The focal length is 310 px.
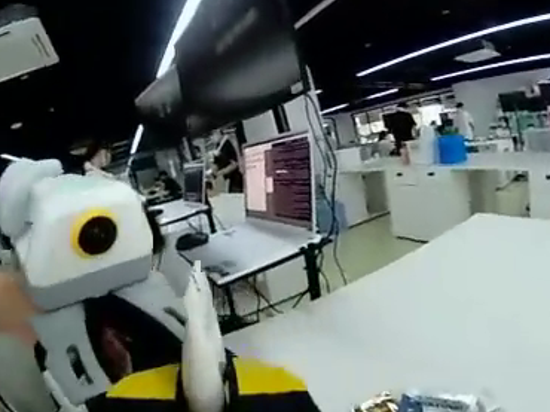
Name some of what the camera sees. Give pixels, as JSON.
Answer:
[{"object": "white table", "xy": [509, 314]}]

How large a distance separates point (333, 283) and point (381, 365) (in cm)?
201.9

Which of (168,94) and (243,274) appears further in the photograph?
(168,94)

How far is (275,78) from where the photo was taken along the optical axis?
1.800 ft

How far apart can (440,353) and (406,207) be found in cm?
271.9

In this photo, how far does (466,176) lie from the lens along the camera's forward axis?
2.50 meters

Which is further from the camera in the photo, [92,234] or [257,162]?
[257,162]

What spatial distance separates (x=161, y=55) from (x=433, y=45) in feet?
13.38

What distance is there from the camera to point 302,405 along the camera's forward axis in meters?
0.08

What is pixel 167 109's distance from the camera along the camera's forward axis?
1.44m

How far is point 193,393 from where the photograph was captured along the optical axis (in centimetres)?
8.4

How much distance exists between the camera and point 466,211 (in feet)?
8.14

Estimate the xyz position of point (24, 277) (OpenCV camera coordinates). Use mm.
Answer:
(-125, 36, 117)

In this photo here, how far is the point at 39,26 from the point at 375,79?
536.4 cm

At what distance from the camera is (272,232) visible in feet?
2.66

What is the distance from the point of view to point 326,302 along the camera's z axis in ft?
2.20

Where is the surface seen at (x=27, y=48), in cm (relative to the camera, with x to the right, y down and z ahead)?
(-194.6, -138.8, 173.9)

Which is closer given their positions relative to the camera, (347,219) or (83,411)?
(83,411)
